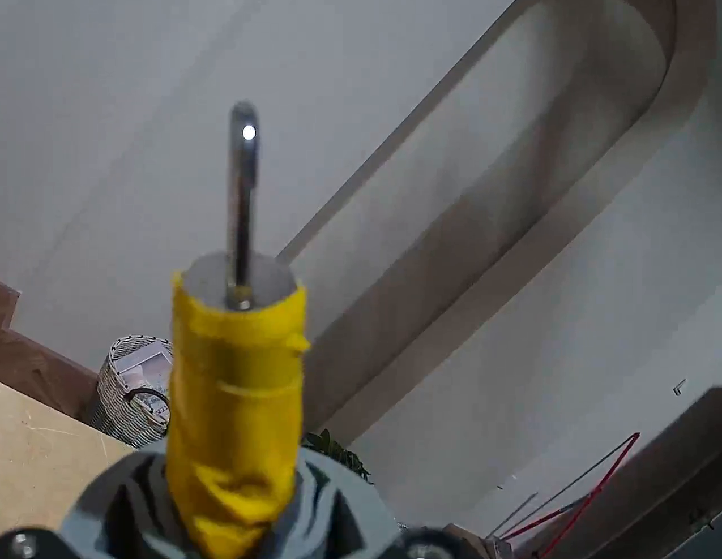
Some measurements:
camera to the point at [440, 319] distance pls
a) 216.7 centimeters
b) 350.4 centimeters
a)
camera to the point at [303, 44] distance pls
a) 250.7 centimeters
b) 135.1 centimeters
b)
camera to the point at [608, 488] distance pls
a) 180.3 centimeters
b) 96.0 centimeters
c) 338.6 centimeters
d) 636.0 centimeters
c)
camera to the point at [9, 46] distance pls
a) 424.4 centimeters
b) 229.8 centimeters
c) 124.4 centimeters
c)
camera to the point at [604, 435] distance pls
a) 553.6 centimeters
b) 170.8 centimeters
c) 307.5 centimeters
c)
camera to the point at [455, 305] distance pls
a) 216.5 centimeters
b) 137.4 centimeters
a)
